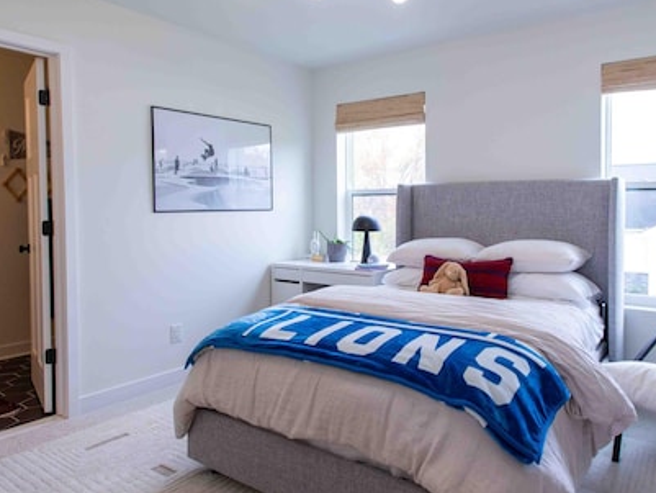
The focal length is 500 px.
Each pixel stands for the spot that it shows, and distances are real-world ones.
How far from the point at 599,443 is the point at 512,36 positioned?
8.65 ft

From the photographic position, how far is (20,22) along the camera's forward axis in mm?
2845

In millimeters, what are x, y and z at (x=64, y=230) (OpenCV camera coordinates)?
(-1483, -101, 3062)

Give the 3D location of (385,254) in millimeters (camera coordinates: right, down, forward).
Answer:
(504, 65, 4234)

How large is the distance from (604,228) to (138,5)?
126 inches

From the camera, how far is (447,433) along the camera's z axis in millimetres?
1508

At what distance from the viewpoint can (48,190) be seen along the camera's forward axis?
3099 millimetres

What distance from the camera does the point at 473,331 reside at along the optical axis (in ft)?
6.28

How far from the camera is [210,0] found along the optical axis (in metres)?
3.06

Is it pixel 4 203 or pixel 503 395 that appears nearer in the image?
pixel 503 395

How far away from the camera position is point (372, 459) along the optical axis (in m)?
1.69

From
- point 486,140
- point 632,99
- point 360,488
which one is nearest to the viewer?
point 360,488

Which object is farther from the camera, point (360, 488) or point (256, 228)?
point (256, 228)

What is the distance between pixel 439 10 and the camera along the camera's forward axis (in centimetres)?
305

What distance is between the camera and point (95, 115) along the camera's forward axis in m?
3.16

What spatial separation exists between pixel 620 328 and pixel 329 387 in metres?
2.01

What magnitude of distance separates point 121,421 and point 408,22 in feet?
9.92

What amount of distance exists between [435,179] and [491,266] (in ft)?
3.68

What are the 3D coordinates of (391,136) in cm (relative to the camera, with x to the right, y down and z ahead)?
(55, -93, 417)

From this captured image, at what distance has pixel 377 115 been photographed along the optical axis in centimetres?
408

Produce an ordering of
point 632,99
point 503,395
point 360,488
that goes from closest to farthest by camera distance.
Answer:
point 503,395
point 360,488
point 632,99

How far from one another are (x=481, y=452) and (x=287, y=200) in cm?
321

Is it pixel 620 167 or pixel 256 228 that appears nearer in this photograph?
pixel 620 167
